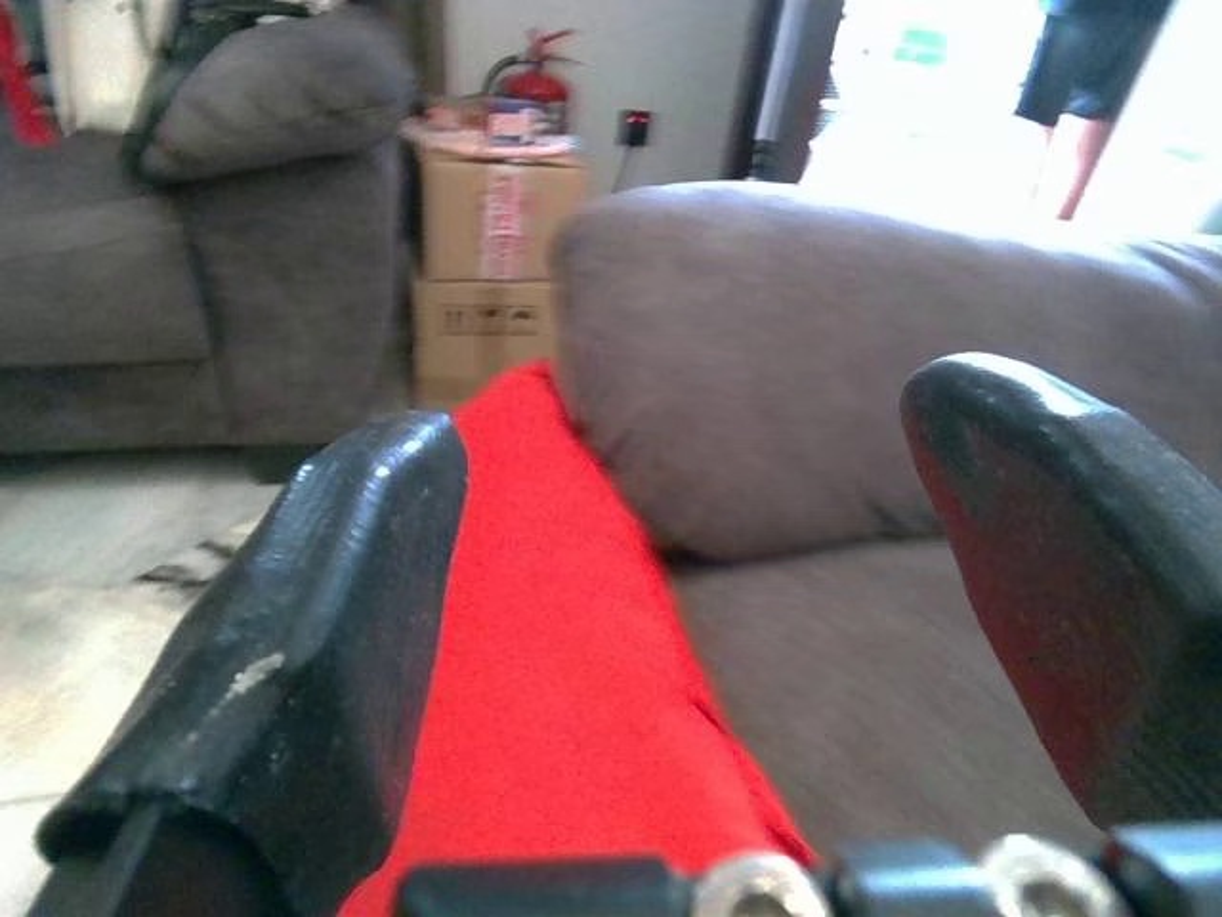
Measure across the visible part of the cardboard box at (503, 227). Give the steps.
Physical span ≈ 16.7 cm
Edges: (503, 163), (503, 279)
Span in pixels = 279 - 163 = 116 px
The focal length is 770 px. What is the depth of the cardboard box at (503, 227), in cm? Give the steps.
Distance = focal length * physical span / span in pixels = 770 * 16.7 / 116 = 110.9 cm
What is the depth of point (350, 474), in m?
0.072
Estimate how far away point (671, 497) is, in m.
0.404
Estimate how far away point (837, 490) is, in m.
0.415
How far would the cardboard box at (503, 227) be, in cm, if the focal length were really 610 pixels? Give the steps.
Distance = focal length * physical span / span in pixels = 610 * 16.7 / 116 = 87.8 cm
